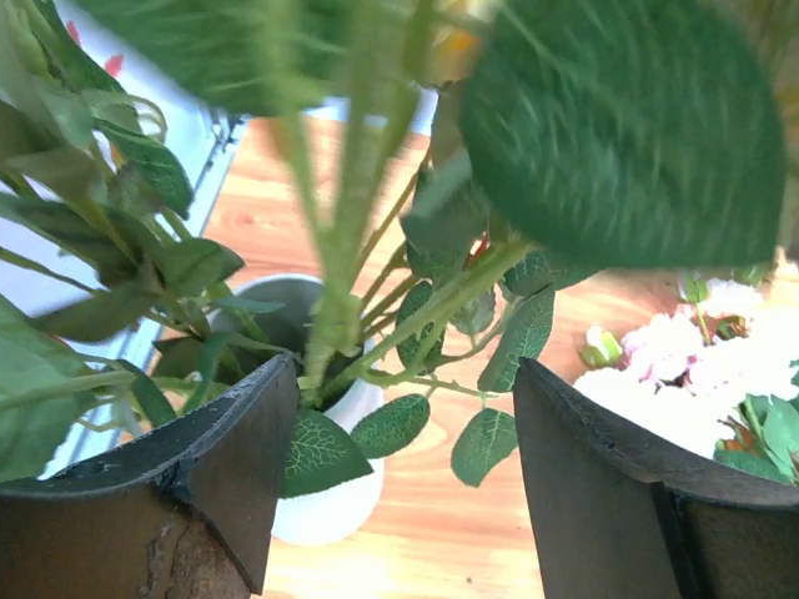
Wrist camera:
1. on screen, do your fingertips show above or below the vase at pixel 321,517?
above
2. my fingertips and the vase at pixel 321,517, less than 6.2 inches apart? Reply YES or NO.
NO
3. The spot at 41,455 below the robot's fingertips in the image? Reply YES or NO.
YES
